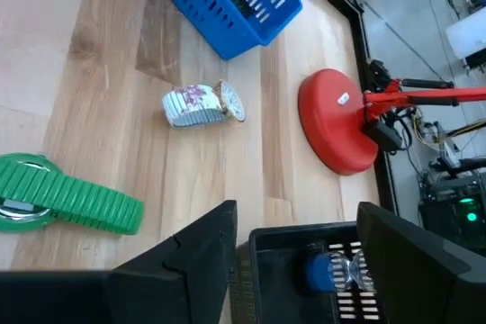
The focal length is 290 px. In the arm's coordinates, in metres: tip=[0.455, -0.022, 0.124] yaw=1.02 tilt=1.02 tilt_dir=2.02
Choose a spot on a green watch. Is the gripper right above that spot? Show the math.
Green watch: pixel (58, 202)
Where the gripper would land: (155, 252)
Offset right in the picture ≈ -0.066 m
Offset up in the picture ≈ 0.014 m
Picture right, in the arm's axes = (cos(yaw), sin(yaw)) = (cos(1.02), sin(1.02)) = (0.523, 0.852)
Picture up, in the arm's axes = (-sin(yaw), cos(yaw)) = (-0.852, 0.523)
Move = offset right × picture right + offset up × picture up = -0.066 × (0.523, 0.852) + 0.014 × (-0.852, 0.523) = (-0.046, -0.049) m
Goal = tip + move = (0.455, -0.022) + (-0.046, -0.049) = (0.409, -0.071) m
Distance to move = √((-0.046)² + (-0.049)²) = 0.067 m
Lined up (within 0.02 m)? 0.067 ≥ 0.02, so no
